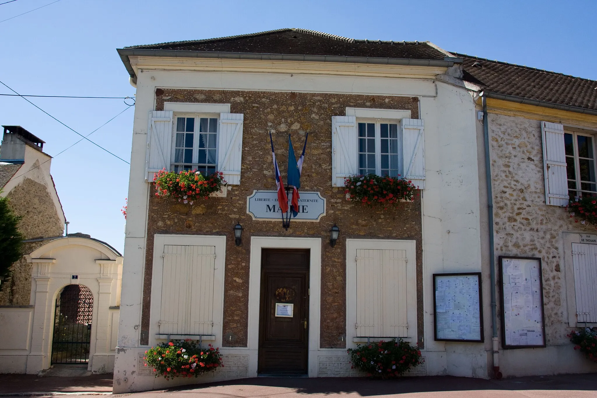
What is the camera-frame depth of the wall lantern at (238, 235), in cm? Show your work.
Edge pixels: (239, 222), (236, 245)
Actual span parallel to the image plane ≈ 39.4 cm
Apparent span = √((239 - 236)² + (245 - 222)²) = 23 px
Focal length ≈ 510 px
Depth = focal length × actual span / apparent span = 510 × 39.4 / 23 = 873.7 cm
